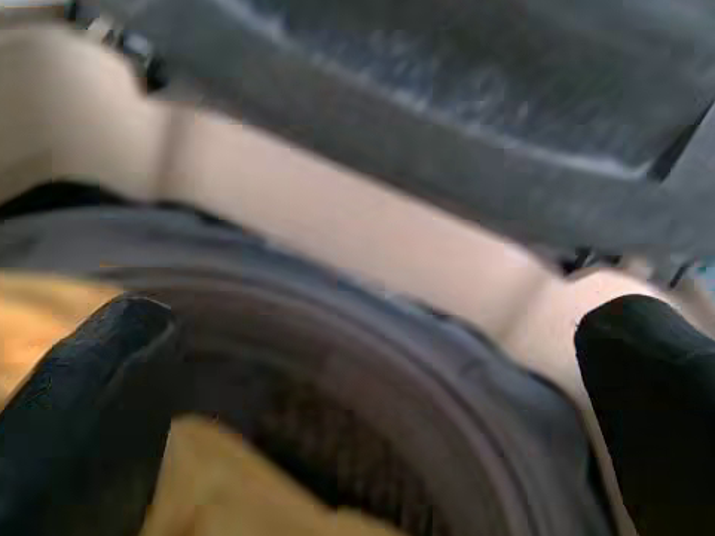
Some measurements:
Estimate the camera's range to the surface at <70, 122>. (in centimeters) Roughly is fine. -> about 37 centimeters
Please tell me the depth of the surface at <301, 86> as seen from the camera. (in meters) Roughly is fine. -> about 0.36 meters
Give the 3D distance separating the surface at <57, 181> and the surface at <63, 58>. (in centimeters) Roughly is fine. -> about 8 centimeters
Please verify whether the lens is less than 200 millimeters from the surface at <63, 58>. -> no
